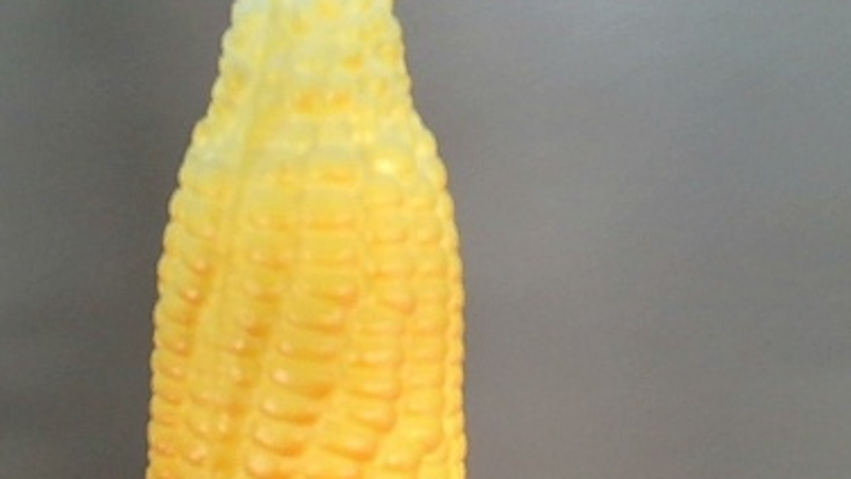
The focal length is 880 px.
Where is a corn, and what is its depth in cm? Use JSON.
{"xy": [305, 468], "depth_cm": 11.6}
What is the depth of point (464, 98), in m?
0.25
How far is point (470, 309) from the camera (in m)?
0.27
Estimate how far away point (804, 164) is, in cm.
25.1
